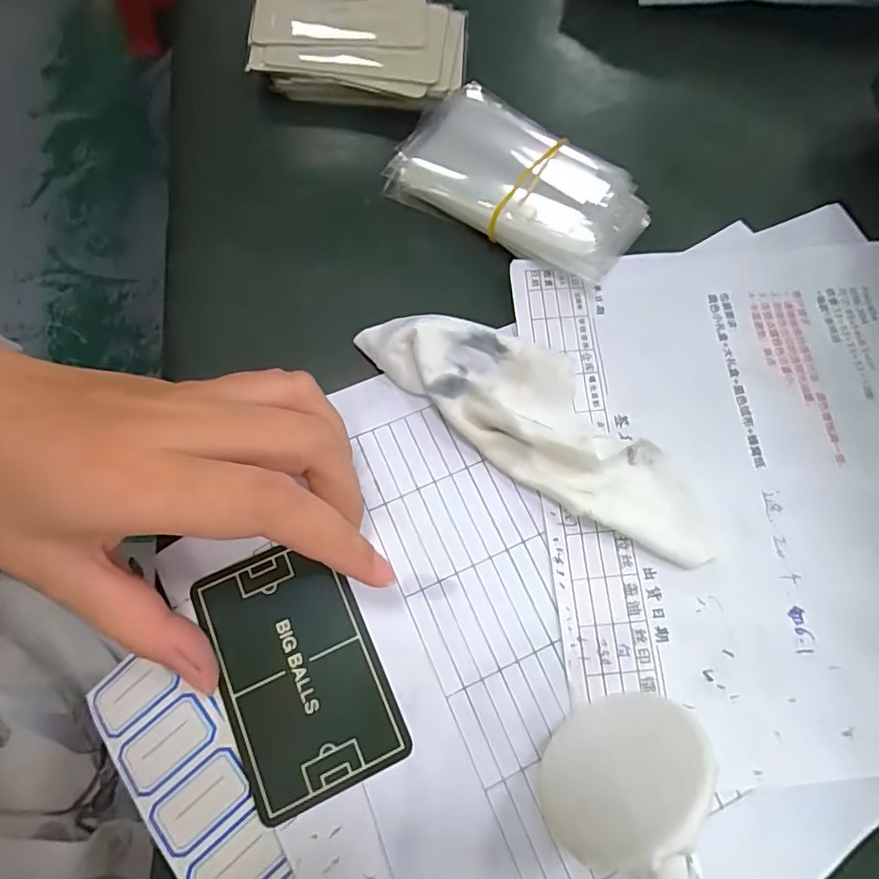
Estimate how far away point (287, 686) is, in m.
0.187
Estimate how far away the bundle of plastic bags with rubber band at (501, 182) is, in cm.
24.5
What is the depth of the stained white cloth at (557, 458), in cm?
20.9
